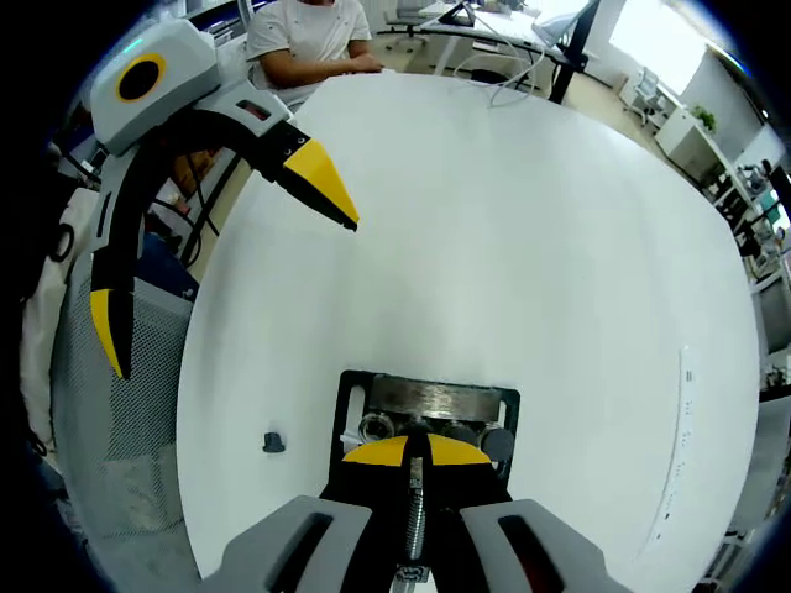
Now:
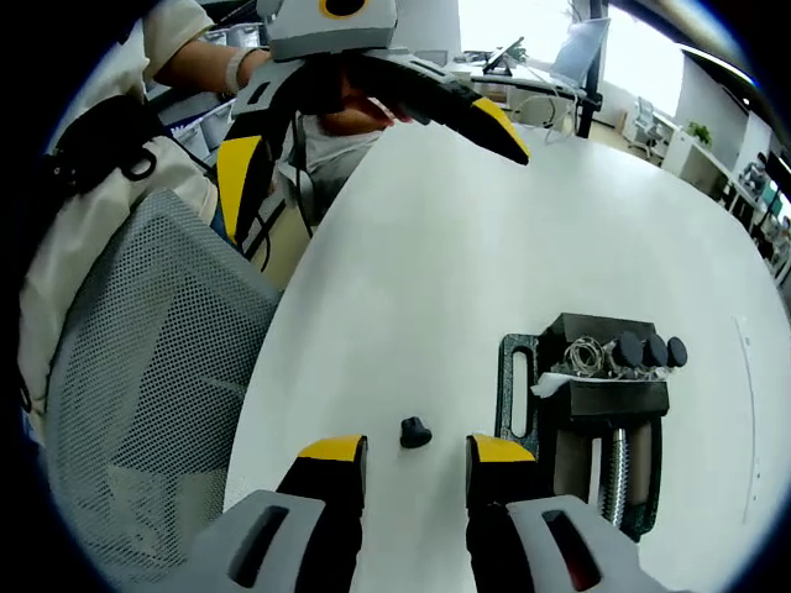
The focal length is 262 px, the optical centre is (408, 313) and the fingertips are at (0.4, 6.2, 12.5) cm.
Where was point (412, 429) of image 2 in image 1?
[270, 442]
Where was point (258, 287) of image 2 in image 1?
[175, 308]
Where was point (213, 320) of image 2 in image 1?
[146, 341]
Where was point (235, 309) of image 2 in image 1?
[159, 329]
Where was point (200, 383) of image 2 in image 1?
[149, 388]
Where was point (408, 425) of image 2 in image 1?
[268, 439]
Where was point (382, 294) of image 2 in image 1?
[267, 314]
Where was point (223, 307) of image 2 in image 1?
[151, 330]
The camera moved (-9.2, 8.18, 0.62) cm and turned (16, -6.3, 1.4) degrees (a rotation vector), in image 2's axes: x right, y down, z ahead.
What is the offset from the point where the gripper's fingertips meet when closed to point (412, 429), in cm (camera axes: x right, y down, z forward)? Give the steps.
Same point in image 1: (270, 442)
Lens distortion: too large to triangulate
Depth ≈ 13.7 cm
Right of the camera ≈ 0.2 cm
Down from the camera ≈ 6.5 cm
From the fingertips = (right, down, depth) - fingertips = (0.2, 6.5, 13.7) - (0.4, 6.2, 12.5) = (-0.2, 0.3, 1.2) cm
Is that point where the fingertips would close? maybe
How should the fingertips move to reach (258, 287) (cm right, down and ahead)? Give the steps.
Same point in image 1: (175, 308)
Lens distortion: significant, but it mostly cancels in the depth
Corrected for the turn = (175, 308) rotated by (-16, 6.3, -1.4) degrees = (216, 385)
Parallax in y = 385 - 287 = 98 px
Pixels from centre = 385 - 313 = 72 px
Depth = (focal length * move down - pixels from centre * move ahead) / parallax = (262 * 8.18 - 72 * 0.62) / 98 = (2143.16 - 44.64) / 98 = 2098.52 / 98 = 21.4 cm
Right of the camera ≈ -13.9 cm
Down from the camera ≈ -2.4 cm
From the fingertips = (right, down, depth) - fingertips = (-13.9, -2.4, 21.4) - (0.4, 6.2, 12.5) = (-14.3, -8.6, 8.9) cm
Is that point where the fingertips would close? no
